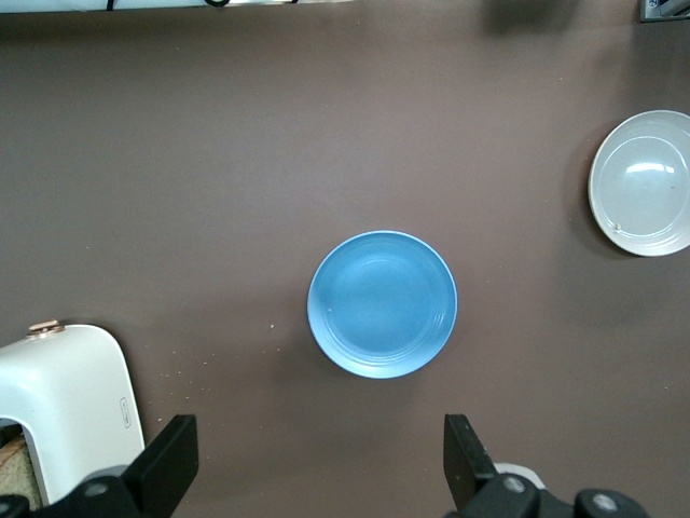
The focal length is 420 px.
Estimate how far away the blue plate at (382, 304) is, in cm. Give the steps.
Actual size: about 19.6 cm
Edge pixels: (330, 356), (435, 251)
Size in the image = sqrt((435 - 330)^2 + (356 - 251)^2) = 148 px
Depth = focal length * actual size / size in the image = 420 * 19.6 / 148 = 55.6 cm
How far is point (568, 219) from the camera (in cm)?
58.6
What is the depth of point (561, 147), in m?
0.575
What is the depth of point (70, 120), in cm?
52.0
